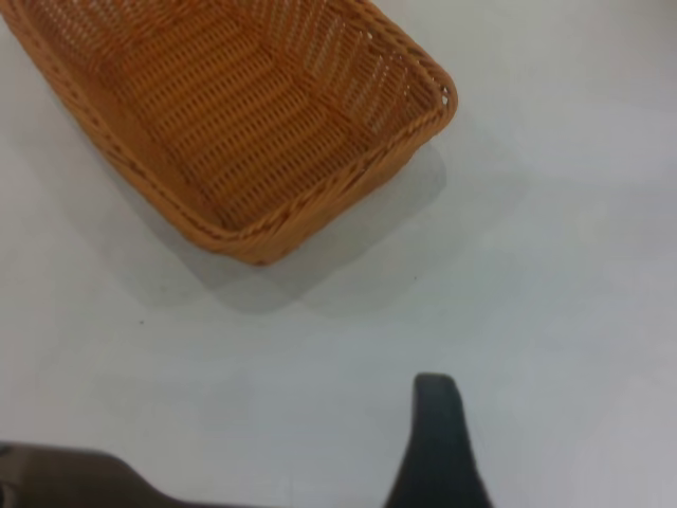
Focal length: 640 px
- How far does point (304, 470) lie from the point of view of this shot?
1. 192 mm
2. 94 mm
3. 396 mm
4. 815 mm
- 3
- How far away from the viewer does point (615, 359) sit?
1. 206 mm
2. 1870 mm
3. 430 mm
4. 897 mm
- 3
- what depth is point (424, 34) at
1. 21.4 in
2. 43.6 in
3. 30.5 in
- 1
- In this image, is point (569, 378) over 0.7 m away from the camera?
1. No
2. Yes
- 1
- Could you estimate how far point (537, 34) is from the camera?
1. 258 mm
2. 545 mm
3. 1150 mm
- 2
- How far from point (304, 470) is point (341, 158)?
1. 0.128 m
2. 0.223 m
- 2
